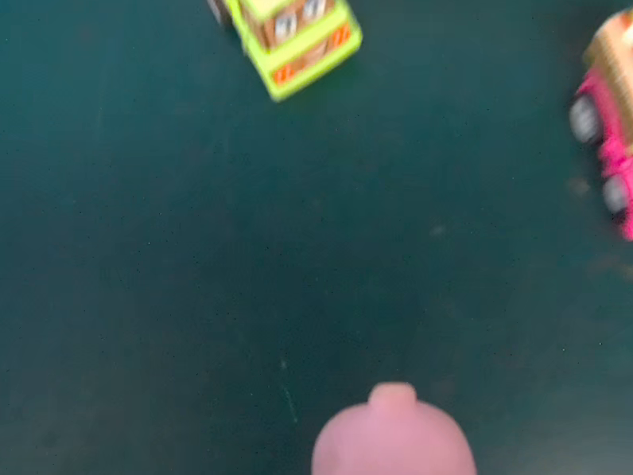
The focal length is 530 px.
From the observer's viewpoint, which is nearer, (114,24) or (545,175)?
(545,175)

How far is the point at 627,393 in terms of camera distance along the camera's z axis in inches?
5.27

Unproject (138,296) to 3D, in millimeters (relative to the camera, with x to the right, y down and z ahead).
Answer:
(-47, 15, 155)

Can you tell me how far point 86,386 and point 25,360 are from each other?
18 millimetres

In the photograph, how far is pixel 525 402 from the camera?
13.7 centimetres

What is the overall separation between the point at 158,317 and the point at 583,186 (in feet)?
0.402

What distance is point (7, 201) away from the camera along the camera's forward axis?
0.164 m

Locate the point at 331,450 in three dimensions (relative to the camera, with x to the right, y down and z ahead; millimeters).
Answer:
(3, 34, 94)

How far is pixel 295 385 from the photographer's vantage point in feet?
0.479

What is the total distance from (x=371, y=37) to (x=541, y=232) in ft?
0.240

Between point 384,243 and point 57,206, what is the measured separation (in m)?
0.092

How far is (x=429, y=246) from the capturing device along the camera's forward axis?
0.479 ft

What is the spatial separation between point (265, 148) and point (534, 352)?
9.2 cm

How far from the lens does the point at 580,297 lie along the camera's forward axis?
139 millimetres

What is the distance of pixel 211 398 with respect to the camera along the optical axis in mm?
148

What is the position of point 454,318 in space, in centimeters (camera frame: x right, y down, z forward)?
(3.8, 2.1, 14.2)

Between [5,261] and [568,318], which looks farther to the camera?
[5,261]

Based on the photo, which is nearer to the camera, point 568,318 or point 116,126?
point 568,318

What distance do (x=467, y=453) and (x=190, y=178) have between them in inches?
4.05

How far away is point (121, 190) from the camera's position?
16.0 centimetres

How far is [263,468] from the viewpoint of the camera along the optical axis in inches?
5.68
